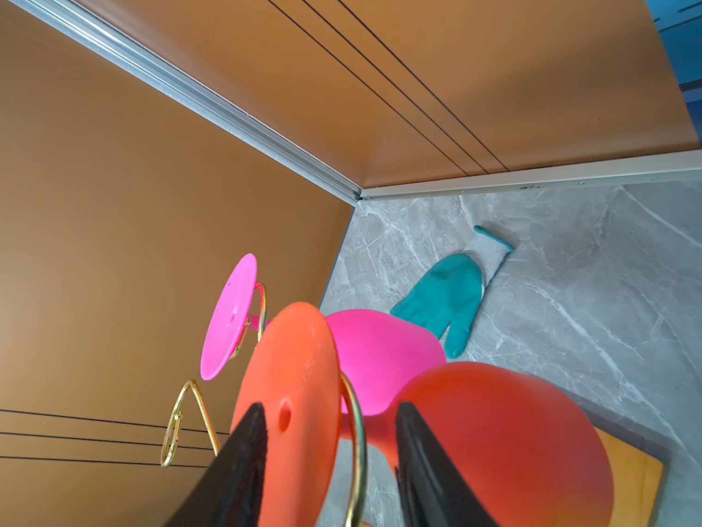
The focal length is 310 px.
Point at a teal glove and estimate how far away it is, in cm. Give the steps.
Location: (441, 303)
Endpoints: (421, 278), (474, 318)
Size in the image = √((474 − 421)² + (318 − 278)²) = 66 px
True size ≈ 9.7 cm
Distance = focal length × true size / size in the image = 310 × 9.7 / 66 = 45.6 cm
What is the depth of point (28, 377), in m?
0.551
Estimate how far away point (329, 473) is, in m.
0.077
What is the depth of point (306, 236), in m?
0.800
